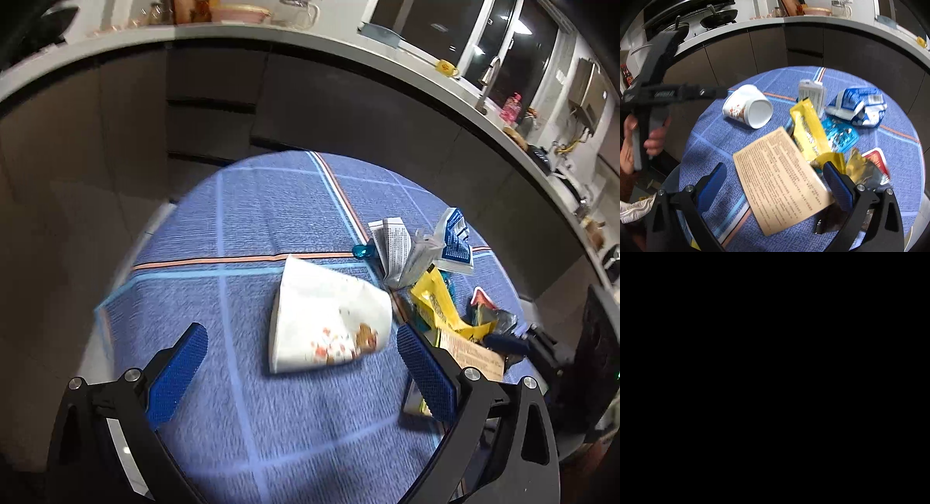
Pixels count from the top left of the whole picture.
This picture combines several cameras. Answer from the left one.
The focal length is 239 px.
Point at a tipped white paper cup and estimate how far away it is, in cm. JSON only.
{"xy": [329, 319], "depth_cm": 15.6}
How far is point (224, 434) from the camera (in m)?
0.123
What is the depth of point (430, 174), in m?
0.778
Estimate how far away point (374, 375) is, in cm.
18.0
